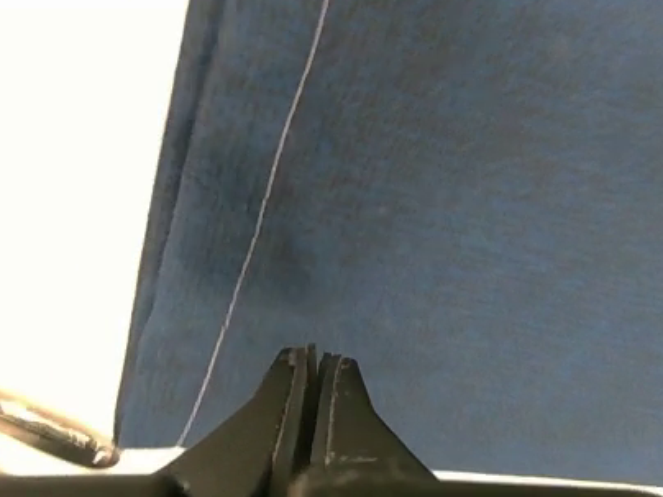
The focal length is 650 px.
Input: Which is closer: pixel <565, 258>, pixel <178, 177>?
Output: pixel <178, 177>
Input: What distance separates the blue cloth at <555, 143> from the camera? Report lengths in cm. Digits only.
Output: 15.4
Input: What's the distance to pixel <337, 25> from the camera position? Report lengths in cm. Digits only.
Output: 12.9
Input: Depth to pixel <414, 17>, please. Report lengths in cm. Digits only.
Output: 13.1
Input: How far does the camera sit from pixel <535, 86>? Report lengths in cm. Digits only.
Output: 14.4
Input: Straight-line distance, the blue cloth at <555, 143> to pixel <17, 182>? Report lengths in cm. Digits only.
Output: 12.1
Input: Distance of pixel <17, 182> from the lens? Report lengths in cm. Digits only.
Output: 13.8
